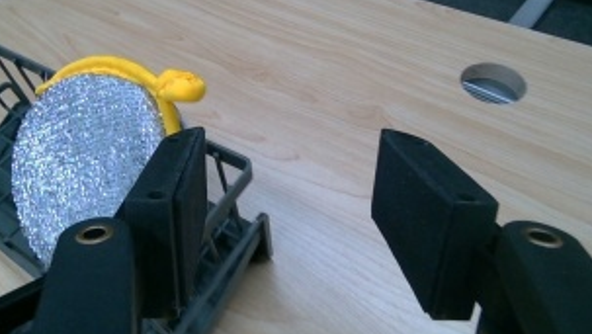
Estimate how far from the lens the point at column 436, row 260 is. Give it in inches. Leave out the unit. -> 3.2
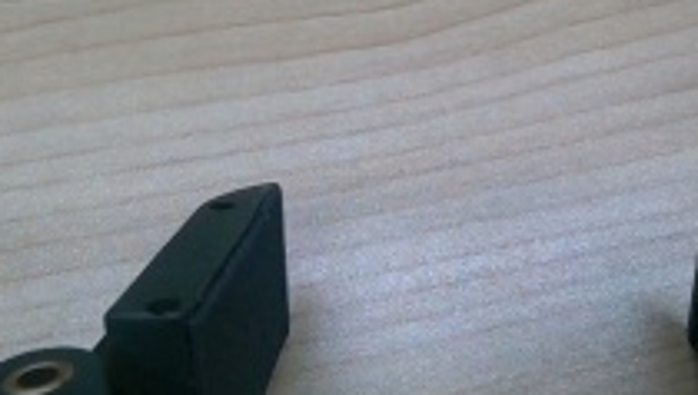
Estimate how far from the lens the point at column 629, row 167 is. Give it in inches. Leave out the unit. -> 4.7
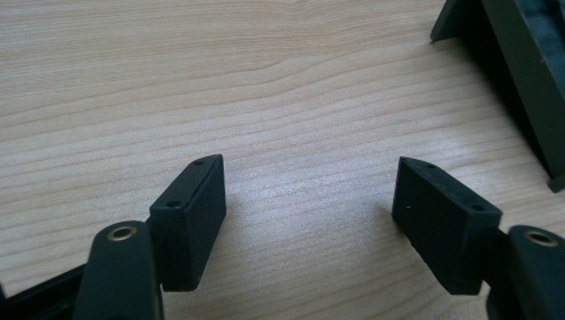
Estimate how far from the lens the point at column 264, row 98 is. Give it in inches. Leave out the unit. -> 5.4
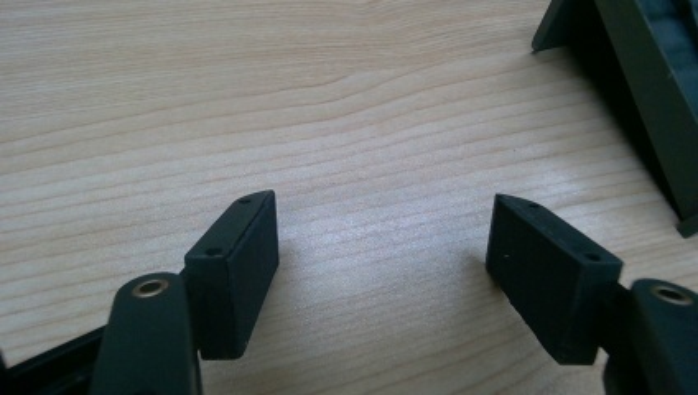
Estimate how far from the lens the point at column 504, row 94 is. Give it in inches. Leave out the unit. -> 5.7
